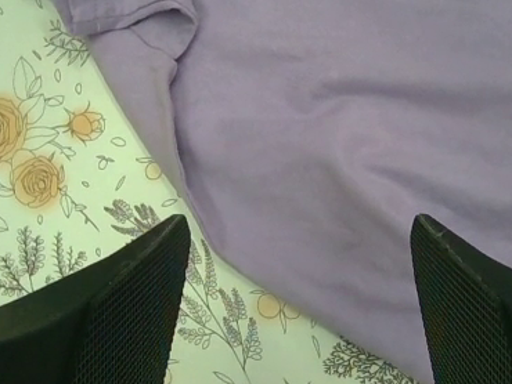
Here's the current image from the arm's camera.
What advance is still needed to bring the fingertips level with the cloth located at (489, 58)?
12.2 cm
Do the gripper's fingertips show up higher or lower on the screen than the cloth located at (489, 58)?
lower
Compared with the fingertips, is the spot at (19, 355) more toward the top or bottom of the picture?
bottom
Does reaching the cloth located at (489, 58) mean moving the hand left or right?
right
